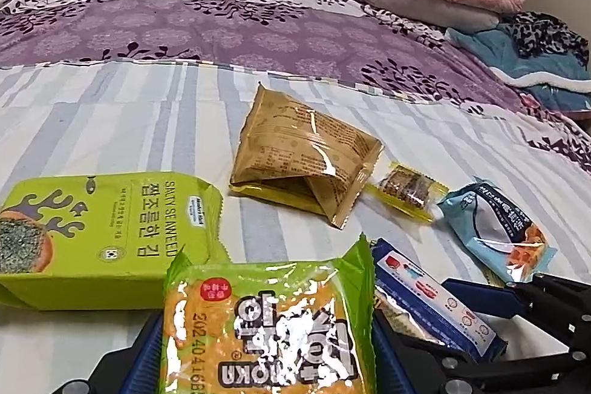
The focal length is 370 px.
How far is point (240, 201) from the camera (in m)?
0.265
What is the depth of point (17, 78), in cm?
46.9
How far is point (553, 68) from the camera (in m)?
0.891
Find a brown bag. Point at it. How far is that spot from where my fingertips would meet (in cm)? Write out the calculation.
Where the fingertips would meet: pixel (263, 320), depth ≈ 13.1 cm
Brown bag: pixel (299, 158), depth ≈ 24.8 cm
Ahead = object depth - fingertip depth = 24.8 - 13.1 = 11.7 cm
Right of the fingertips ≈ 2.4 cm
Down from the fingertips ≈ -7.8 cm
Total distance = √(ahead² + right² + down²) = √(11.7² + 2.4² + (-7.8)²) = 14.3 cm
